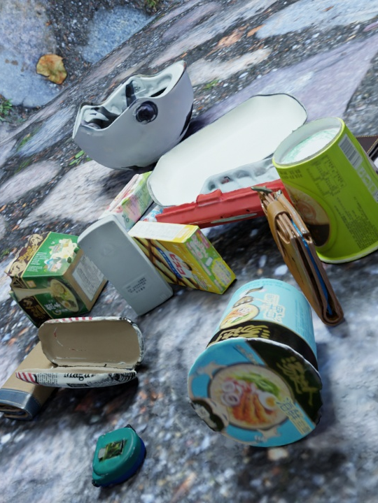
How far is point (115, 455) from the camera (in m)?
0.61
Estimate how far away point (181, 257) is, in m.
0.78
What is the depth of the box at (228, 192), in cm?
81.1
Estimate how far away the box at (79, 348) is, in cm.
74.8
